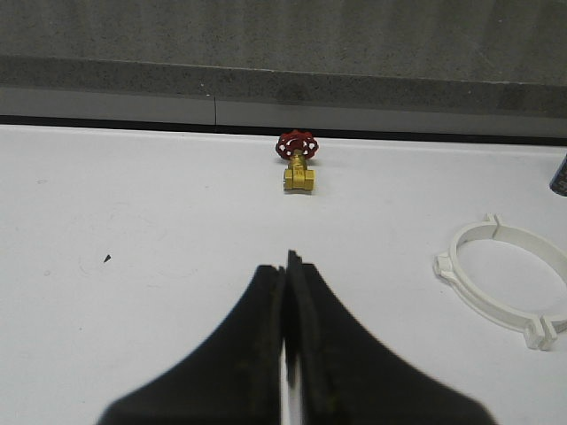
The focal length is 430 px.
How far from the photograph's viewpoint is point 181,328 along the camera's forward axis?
363 mm

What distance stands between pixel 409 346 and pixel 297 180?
0.706 ft

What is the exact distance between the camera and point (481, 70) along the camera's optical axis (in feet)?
1.863

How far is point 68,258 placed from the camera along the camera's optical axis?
0.412 metres

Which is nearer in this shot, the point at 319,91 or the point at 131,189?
the point at 131,189

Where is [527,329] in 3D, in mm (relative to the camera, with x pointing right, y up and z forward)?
(207, -117, 373)

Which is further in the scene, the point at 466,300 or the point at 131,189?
the point at 131,189

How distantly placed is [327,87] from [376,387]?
513mm

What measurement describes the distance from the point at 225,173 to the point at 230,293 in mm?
178

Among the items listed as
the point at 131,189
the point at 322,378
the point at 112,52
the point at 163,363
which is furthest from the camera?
the point at 112,52

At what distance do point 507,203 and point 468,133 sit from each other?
135mm

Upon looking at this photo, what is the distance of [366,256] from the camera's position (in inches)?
17.23

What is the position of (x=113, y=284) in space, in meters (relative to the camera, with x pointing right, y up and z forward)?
(-0.153, -0.082, 0.392)

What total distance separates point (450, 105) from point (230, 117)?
0.289 metres

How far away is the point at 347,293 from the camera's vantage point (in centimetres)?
40.1

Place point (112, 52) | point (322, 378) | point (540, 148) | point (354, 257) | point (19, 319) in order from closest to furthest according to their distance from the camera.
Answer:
point (322, 378) < point (19, 319) < point (354, 257) < point (112, 52) < point (540, 148)

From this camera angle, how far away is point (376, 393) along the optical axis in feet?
0.206

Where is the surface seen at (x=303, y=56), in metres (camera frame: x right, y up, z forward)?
(0.025, 0.181, 0.575)

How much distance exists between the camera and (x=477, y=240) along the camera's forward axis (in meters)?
0.465

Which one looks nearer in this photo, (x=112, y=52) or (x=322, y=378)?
(x=322, y=378)

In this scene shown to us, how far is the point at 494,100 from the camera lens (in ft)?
1.852

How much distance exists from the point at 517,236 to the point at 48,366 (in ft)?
1.494

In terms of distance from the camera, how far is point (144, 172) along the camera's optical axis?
1.706 feet
